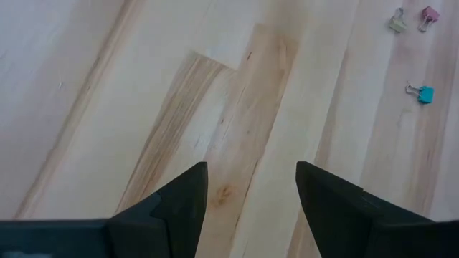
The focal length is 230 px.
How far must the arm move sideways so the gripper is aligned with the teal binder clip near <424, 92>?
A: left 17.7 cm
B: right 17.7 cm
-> B: right 17.7 cm
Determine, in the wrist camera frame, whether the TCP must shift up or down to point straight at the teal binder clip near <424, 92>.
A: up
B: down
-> A: up
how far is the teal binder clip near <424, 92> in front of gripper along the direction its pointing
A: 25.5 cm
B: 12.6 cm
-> B: 12.6 cm
